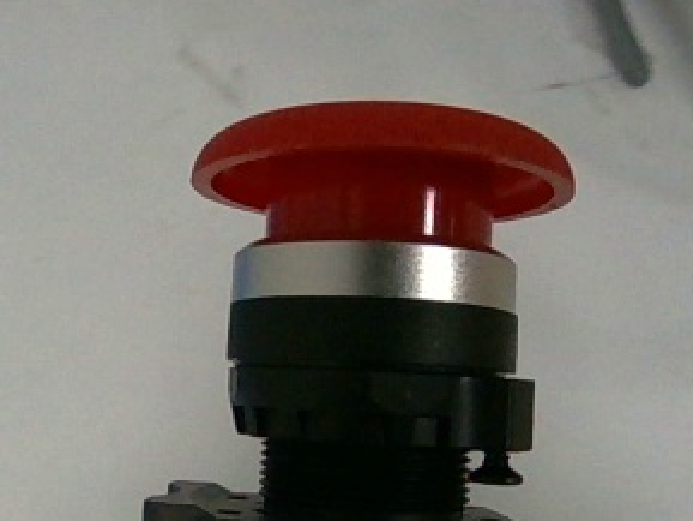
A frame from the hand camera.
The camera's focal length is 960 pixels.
real distance the button @ (372, 500) to the spot at pixel (459, 34) (meters):
0.34
distance camera to the spot at pixel (15, 188) (meters):
0.35
the spot at pixel (128, 255) z distance from camera (meters):
0.34
which nearer the spot at pixel (360, 58) vs the button @ (372, 500):
button @ (372, 500)
camera range to the spot at pixel (437, 517) (meters):
0.08
camera-nearest of the spot at pixel (459, 34) and the spot at pixel (416, 327):
spot at pixel (416, 327)
the spot at pixel (202, 32) depth (from camera) (meters):
0.40
the spot at pixel (360, 58)–the spot at pixel (15, 188) distance (meters):
0.14
